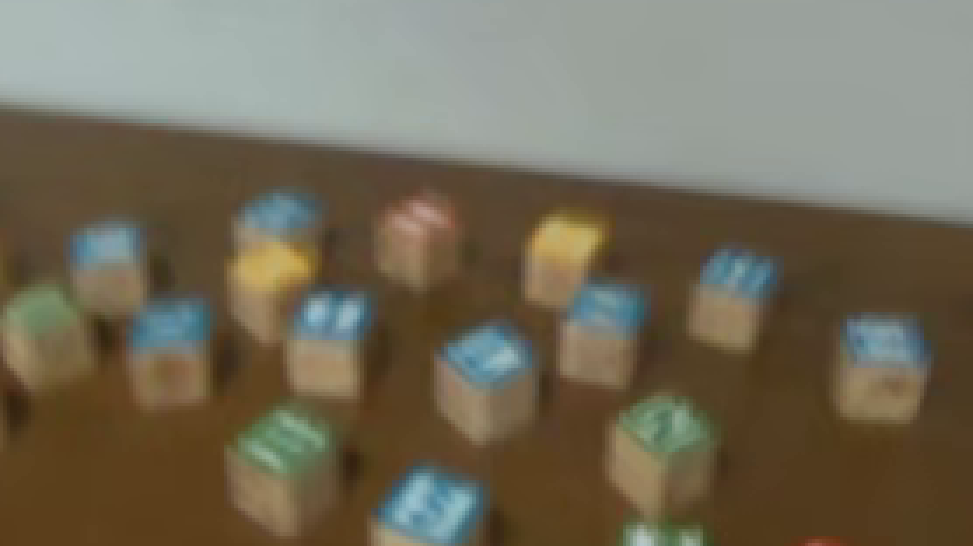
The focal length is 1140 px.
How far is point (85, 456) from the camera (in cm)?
46.4
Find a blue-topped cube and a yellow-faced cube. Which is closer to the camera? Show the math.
Blue-topped cube: at (439, 502), depth ≈ 40.0 cm
Yellow-faced cube: at (568, 236), depth ≈ 55.1 cm
Comparison: 40.0 < 55.1
Closer to the camera: blue-topped cube
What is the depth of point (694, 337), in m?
0.531
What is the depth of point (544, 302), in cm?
55.3
